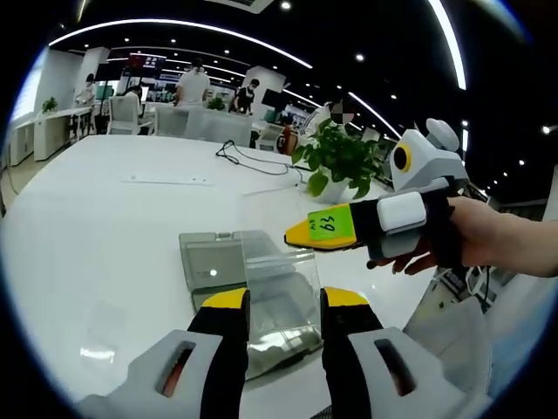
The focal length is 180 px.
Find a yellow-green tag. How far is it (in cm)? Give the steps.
Position in the image: (332, 223)
Endpoints: (308, 225), (352, 221)
Size in the image = sqrt((352 - 308)^2 + (225 - 221)^2) = 44 px
Actual size: about 2.9 cm
Distance = focal length * actual size / size in the image = 180 * 2.9 / 44 = 11.9 cm
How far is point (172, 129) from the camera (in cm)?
139.6
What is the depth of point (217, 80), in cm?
455.7
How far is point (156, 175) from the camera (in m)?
0.443
